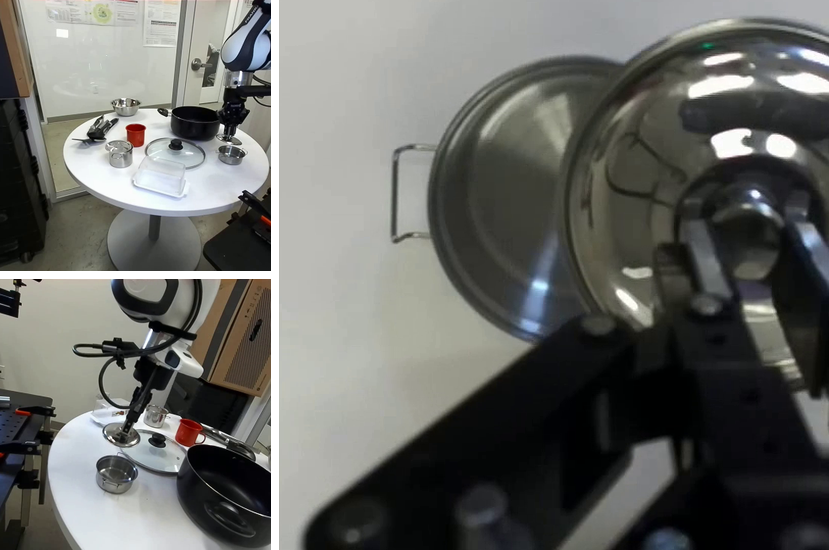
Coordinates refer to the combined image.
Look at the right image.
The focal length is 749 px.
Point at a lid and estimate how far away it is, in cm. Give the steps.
Position in the image: (752, 153)
Edge pixels: (747, 19), (762, 272)
Size in the image = √((762 − 747)² + (272 − 19)²) = 253 px
Real size ≈ 5.9 cm
Depth = focal length × real size / size in the image = 749 × 5.9 / 253 = 17.5 cm
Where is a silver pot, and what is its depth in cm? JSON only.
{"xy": [501, 199], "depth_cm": 25.7}
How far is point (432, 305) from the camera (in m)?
0.30
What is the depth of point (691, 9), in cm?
27.2
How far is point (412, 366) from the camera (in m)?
0.30
